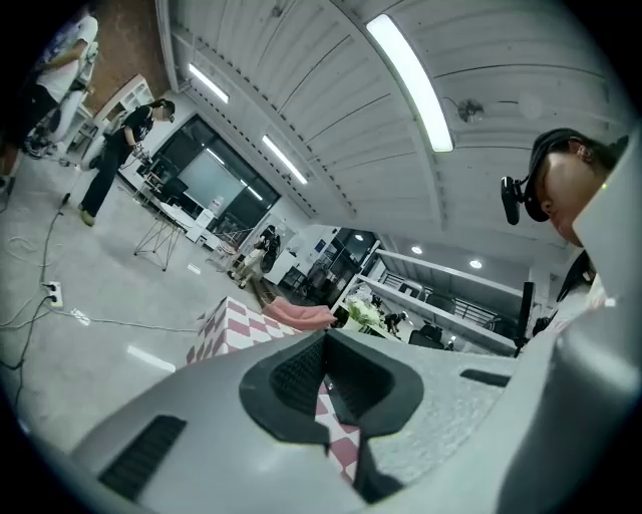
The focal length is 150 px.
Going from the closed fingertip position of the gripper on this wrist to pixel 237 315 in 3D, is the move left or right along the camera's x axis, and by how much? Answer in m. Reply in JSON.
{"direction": "left", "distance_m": 0.332}

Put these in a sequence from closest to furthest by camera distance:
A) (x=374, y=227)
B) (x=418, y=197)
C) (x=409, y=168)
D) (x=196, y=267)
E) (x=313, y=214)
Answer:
1. (x=409, y=168)
2. (x=418, y=197)
3. (x=196, y=267)
4. (x=374, y=227)
5. (x=313, y=214)

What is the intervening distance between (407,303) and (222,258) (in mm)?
4201

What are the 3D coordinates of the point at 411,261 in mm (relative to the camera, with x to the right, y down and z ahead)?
(1038, 66, 1624)

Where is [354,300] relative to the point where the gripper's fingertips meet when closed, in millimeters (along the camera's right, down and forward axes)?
(138, 154, 565)

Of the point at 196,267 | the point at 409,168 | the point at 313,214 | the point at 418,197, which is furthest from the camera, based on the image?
the point at 313,214

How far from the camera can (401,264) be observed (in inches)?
74.86

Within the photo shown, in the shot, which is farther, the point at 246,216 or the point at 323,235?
the point at 323,235

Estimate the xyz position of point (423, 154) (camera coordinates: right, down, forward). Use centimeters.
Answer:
(109.5, -110.7, 128.3)

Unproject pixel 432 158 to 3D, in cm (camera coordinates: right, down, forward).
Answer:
(131.0, -116.7, 138.6)

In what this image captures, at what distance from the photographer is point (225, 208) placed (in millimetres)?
3859

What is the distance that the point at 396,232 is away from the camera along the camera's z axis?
2.78m

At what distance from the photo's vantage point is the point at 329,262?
6.16 metres

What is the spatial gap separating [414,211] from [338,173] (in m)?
1.60

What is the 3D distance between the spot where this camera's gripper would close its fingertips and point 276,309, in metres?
1.51

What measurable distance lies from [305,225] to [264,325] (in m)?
4.81

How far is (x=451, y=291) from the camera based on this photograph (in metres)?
1.54

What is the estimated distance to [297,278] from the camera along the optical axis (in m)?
5.31

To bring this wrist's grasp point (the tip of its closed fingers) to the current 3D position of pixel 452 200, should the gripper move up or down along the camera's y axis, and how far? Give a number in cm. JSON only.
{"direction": "up", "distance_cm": 82.9}

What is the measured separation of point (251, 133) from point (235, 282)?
12.346 ft

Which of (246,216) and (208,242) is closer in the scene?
(208,242)

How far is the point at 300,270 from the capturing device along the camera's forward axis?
539.0cm

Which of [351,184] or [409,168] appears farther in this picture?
[351,184]

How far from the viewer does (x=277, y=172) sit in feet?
13.84

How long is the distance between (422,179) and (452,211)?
2.241 ft

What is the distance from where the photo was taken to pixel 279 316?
142.2 cm

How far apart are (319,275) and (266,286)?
237.7cm
